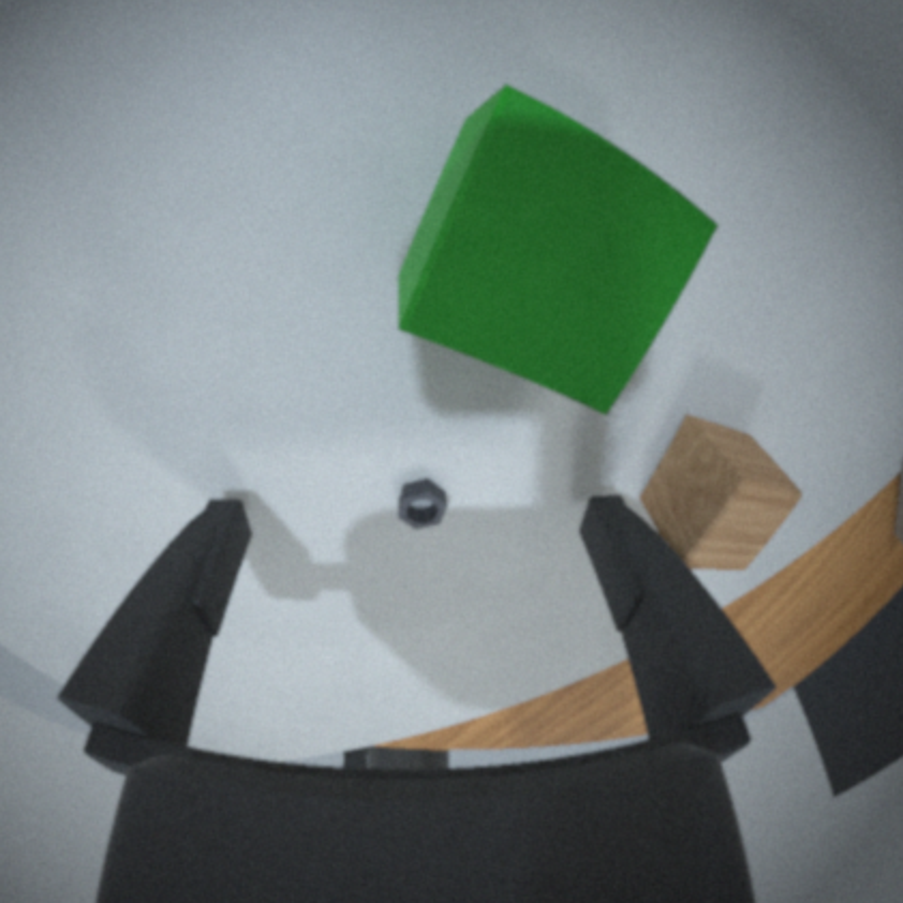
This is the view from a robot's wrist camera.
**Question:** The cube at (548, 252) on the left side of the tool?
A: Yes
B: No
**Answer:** B

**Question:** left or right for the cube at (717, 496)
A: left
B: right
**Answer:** B

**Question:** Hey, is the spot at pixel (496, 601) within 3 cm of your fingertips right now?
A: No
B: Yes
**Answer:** A

